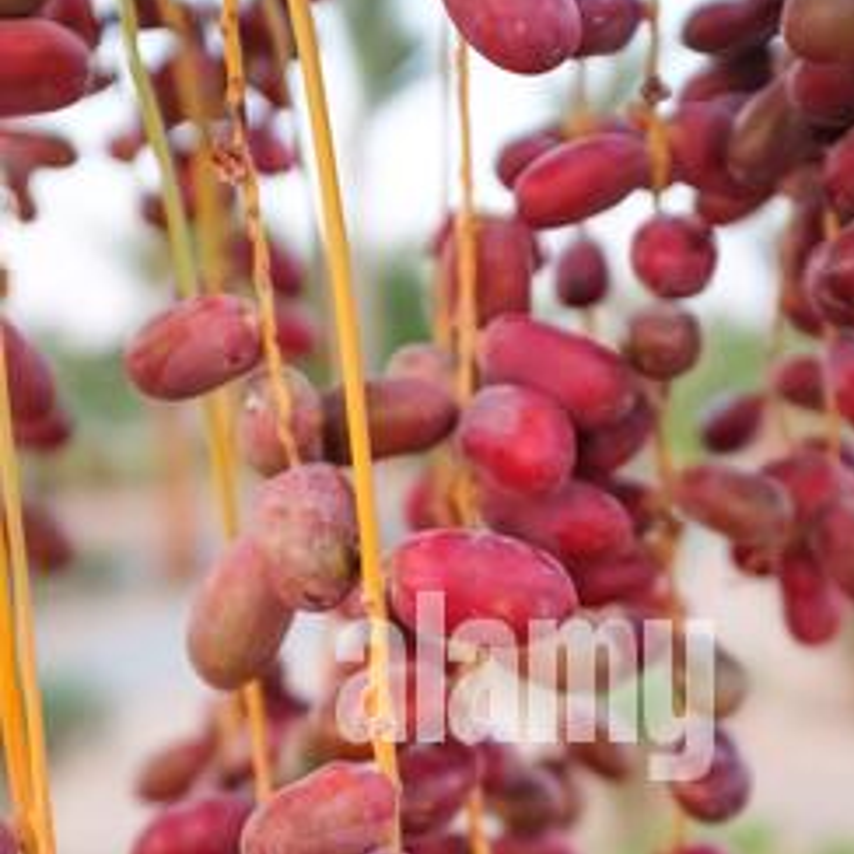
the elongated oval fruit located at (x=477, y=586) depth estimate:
0.574 metres
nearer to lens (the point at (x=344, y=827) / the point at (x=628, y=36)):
the point at (x=344, y=827)
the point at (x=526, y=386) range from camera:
0.623 metres
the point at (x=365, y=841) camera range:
0.558 metres
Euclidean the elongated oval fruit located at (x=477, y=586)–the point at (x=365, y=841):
0.052 metres
